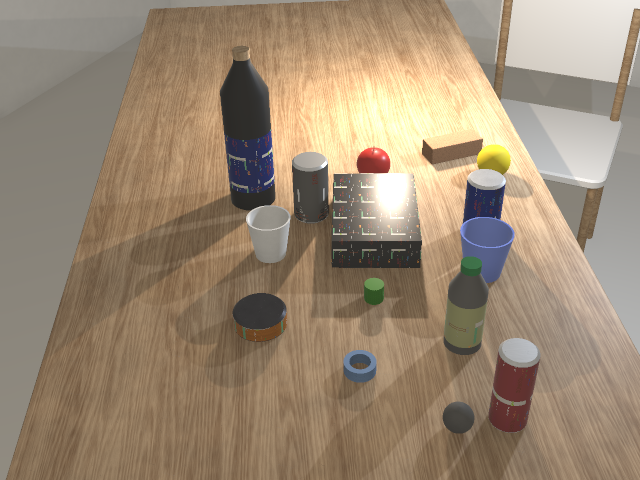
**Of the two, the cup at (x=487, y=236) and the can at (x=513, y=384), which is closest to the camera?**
Going with the can.

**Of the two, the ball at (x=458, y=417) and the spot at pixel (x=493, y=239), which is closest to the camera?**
Going with the ball at (x=458, y=417).

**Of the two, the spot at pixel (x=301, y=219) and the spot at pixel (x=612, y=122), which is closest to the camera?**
Going with the spot at pixel (x=301, y=219).

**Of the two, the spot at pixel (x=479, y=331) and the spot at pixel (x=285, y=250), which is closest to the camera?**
Going with the spot at pixel (x=479, y=331).

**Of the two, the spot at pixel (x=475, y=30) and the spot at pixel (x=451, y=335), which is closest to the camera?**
Going with the spot at pixel (x=451, y=335).

